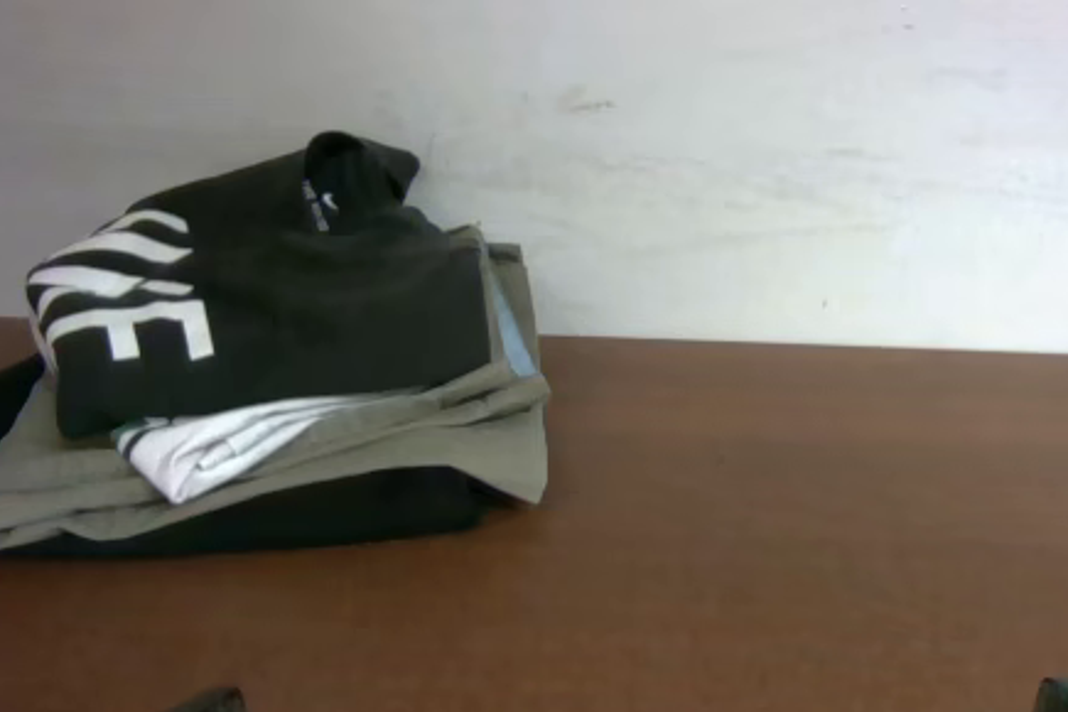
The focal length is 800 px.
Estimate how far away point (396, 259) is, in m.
0.444
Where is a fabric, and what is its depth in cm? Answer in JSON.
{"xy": [239, 298], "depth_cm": 41.8}
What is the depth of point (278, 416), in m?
0.391
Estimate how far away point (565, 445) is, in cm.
48.7
